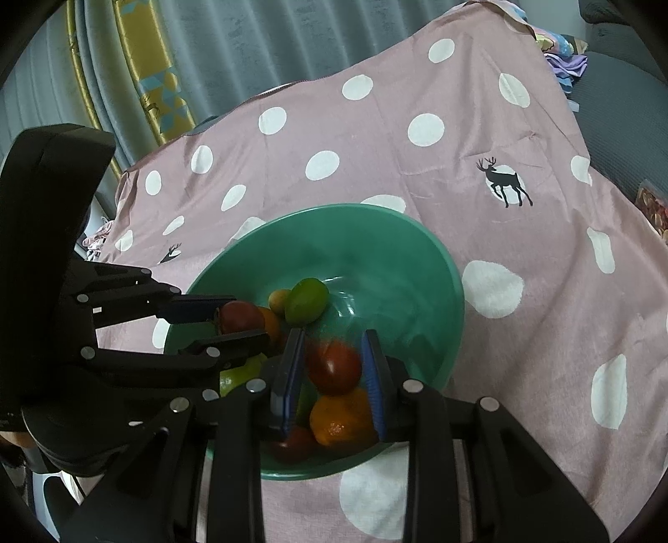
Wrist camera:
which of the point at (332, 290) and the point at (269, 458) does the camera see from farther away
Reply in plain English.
Probably the point at (332, 290).
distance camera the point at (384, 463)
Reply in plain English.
123 millimetres.
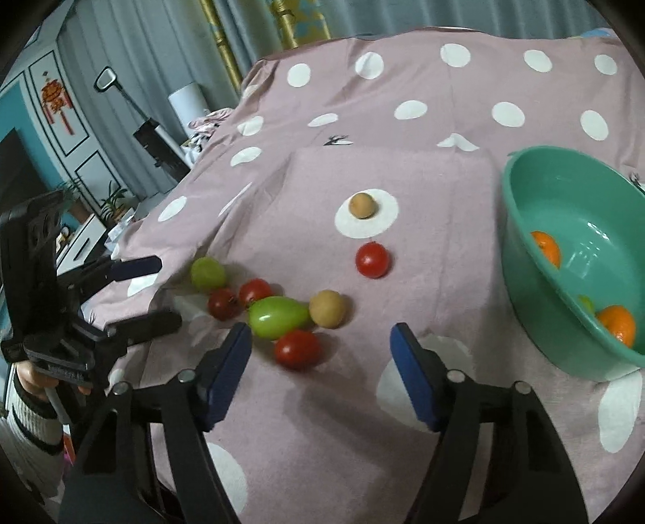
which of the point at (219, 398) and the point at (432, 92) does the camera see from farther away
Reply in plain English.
Probably the point at (432, 92).
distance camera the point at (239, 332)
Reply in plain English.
99 millimetres.
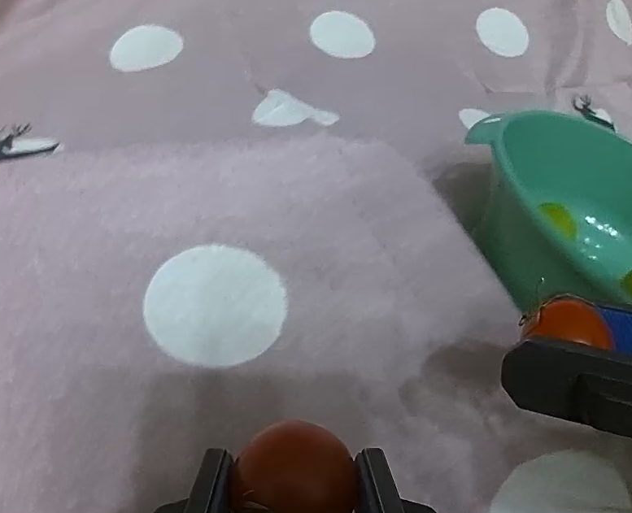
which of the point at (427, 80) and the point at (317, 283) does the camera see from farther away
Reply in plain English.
Probably the point at (427, 80).
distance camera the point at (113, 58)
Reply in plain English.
411 millimetres.
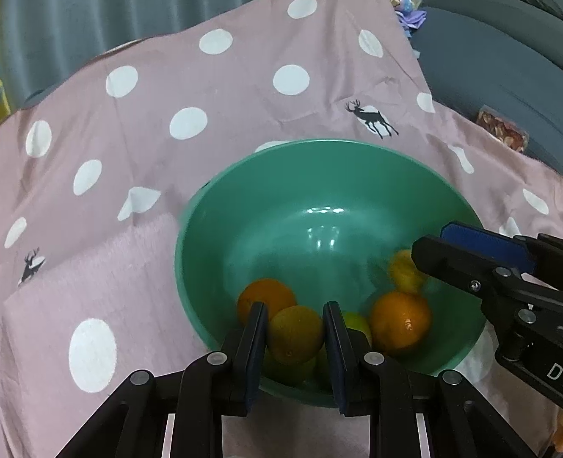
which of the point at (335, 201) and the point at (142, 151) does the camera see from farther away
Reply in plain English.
Probably the point at (142, 151).
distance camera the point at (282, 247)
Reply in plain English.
232 millimetres.
